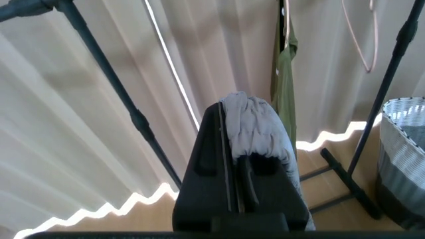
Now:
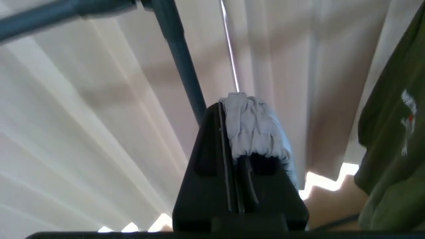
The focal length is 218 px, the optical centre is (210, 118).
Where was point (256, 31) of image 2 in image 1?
[179, 26]
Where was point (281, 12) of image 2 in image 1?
[196, 12]
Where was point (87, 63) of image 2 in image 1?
[49, 53]
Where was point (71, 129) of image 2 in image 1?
[42, 109]
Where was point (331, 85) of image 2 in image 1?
[255, 70]
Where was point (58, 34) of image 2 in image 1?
[23, 30]
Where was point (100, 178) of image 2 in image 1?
[72, 155]
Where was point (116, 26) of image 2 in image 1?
[69, 24]
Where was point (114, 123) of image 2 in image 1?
[78, 103]
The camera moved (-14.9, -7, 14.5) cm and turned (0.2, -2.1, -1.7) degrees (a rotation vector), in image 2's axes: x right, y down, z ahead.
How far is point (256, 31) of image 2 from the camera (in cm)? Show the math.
In image 1: (179, 26)
Lens distortion: small
Without the rotation = (179, 26) rotated by (-0.2, 2.1, 1.7) degrees = (190, 27)
Parallax in x = 190 - 256 = -66 px
Pixels from centre = 190 - 210 = -20 px
Depth = (focal length * move right - pixels from centre * move ahead) / parallax = (218 * (-14.9) - (-20) * 14.5) / (-66) = (-3248.2 - (-290)) / (-66) = -2958.2 / (-66) = 44.8 cm
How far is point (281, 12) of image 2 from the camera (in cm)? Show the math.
In image 1: (196, 12)
Lens distortion: small
Without the rotation = (196, 12) rotated by (-0.2, 2.1, 1.7) degrees = (207, 13)
Parallax in x = 207 - 281 = -74 px
Pixels from centre = 207 - 210 = -3 px
Depth = (focal length * move right - pixels from centre * move ahead) / parallax = (218 * (-14.9) - (-3) * 14.5) / (-74) = (-3248.2 - (-43.5)) / (-74) = -3204.7 / (-74) = 43.3 cm
